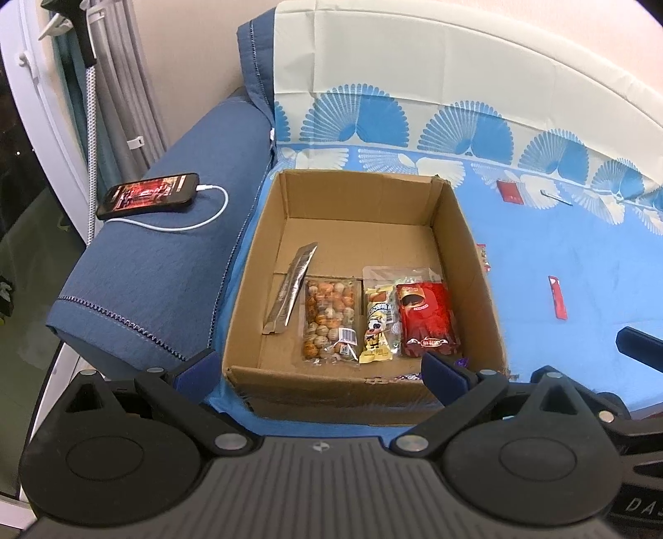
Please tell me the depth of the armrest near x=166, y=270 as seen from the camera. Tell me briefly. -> Estimated at 33.8 cm.
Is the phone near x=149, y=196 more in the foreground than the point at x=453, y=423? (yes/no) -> No.
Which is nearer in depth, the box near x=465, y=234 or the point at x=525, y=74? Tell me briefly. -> The box near x=465, y=234, by the look of it.
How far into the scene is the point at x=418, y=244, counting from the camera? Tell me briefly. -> The camera is 50.7 cm from the point at x=418, y=244.
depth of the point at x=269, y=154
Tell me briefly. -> It's 67.7 cm away.
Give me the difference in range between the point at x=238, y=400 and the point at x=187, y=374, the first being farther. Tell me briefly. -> By about 25.9 cm.
